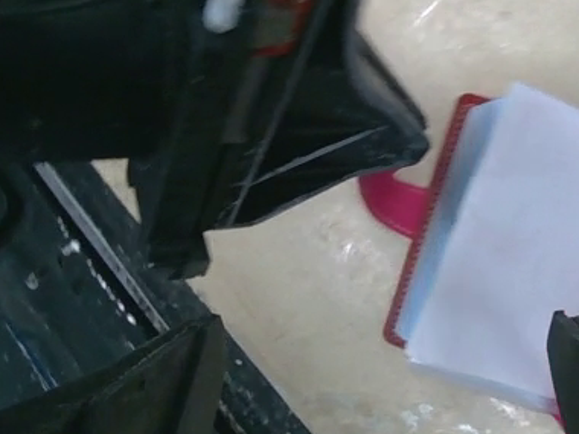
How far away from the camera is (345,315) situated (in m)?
0.283

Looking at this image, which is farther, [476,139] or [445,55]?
[445,55]

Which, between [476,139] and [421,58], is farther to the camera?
[421,58]

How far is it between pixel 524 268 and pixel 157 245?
0.113 meters

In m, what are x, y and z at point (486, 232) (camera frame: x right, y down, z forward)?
(0.062, 0.005, 0.201)

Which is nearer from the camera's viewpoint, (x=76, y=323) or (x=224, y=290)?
(x=224, y=290)

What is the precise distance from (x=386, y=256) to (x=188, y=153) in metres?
0.145

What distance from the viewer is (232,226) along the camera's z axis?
0.194 m

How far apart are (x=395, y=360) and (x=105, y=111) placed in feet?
0.567

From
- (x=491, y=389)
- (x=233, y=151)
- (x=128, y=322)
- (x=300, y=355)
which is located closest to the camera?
(x=233, y=151)

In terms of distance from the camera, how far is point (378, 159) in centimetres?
21.6

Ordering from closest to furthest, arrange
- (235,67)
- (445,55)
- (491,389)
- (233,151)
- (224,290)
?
(235,67) → (233,151) → (491,389) → (445,55) → (224,290)

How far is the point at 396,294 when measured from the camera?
26.6 centimetres

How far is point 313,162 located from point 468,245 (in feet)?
0.180

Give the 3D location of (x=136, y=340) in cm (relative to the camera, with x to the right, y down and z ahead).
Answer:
(-7.2, 5.9, 33.9)

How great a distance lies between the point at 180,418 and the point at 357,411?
0.168m

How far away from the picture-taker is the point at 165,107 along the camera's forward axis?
0.142 m

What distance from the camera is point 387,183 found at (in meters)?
0.267

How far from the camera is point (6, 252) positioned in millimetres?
387

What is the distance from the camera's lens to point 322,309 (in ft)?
0.946

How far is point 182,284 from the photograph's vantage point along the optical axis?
329mm

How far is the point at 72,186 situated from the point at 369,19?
0.608 ft

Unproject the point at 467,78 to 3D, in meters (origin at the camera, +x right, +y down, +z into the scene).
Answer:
(0.071, -0.055, 0.254)
